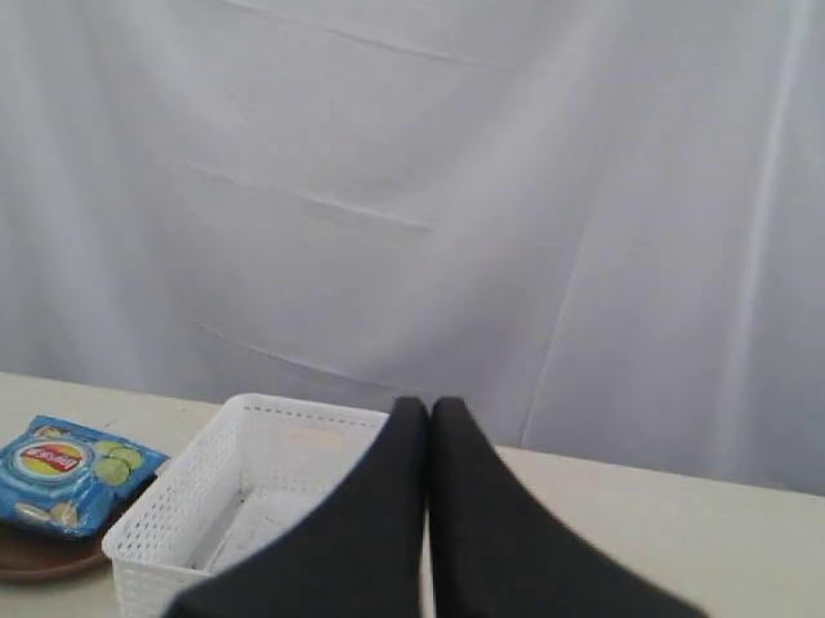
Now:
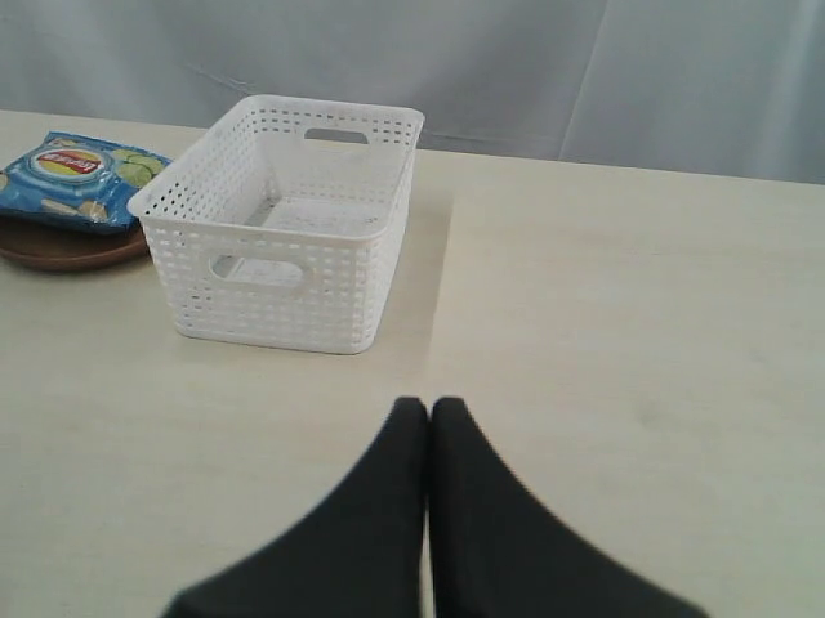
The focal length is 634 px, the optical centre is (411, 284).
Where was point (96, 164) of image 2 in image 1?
[77, 460]
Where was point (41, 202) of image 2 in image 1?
[15, 506]
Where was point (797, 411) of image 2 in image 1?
out of view
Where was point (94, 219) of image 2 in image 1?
[64, 526]
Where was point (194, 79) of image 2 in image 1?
[184, 336]
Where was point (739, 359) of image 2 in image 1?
out of view
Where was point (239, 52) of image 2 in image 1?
[231, 315]
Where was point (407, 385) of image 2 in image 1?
out of view
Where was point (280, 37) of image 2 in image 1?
[271, 305]
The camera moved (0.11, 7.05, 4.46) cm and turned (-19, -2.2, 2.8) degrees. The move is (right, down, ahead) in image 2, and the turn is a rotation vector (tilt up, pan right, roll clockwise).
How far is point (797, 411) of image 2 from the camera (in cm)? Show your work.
Same point in image 1: out of view, so can't triangulate
Estimated depth ≈ 38.2 cm
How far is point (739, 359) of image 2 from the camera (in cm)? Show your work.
Same point in image 1: out of view, so can't triangulate
Estimated depth ≈ 41.9 cm
